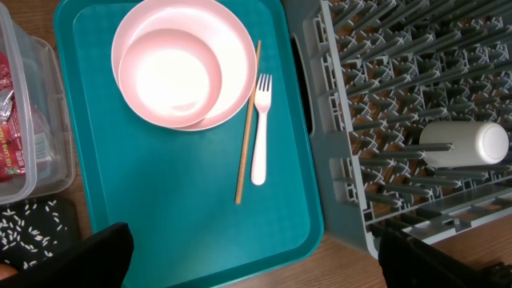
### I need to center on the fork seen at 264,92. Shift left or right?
Right.

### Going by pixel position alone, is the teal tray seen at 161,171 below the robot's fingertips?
No.

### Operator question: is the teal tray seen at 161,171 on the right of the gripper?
No.

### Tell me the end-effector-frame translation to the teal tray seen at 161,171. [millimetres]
Left 127 mm, down 113 mm and forward 224 mm.

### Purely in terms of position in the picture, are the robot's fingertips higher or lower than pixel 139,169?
Lower.

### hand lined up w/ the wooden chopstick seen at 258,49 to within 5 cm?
Yes.

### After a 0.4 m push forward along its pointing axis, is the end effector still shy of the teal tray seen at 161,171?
No.

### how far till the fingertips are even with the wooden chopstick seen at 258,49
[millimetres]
About 340 mm.

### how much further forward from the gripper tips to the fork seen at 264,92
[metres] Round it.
About 0.30 m.

